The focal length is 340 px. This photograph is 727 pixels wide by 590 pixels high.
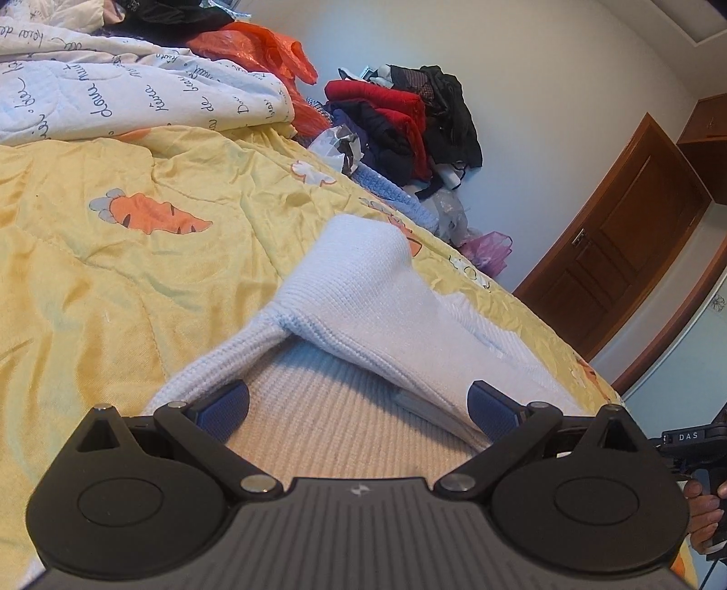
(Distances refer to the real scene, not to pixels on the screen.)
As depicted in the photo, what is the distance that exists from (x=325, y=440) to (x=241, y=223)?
18.8 cm

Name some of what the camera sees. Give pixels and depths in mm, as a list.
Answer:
- orange plastic bag [259, 51]: 650 mm
- sweater [363, 291]: 207 mm
- brown door [626, 236]: 1870 mm

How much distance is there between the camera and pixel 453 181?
1748 millimetres

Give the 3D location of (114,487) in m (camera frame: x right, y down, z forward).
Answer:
(-0.048, 0.037, 0.047)

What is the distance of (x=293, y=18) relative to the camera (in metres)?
1.890

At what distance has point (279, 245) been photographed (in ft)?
0.876

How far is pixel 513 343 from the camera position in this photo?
1.350 ft

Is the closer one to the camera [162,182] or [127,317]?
[127,317]

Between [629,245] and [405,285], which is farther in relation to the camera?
[629,245]

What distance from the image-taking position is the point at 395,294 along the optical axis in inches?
9.08

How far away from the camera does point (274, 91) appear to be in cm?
46.2

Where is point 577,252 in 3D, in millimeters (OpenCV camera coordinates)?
(1546, -355, 2019)

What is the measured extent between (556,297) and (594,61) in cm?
181.0

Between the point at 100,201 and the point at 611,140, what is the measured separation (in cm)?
269.5

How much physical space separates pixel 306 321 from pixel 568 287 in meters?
2.489

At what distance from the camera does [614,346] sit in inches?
81.10

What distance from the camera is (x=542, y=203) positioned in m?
2.016
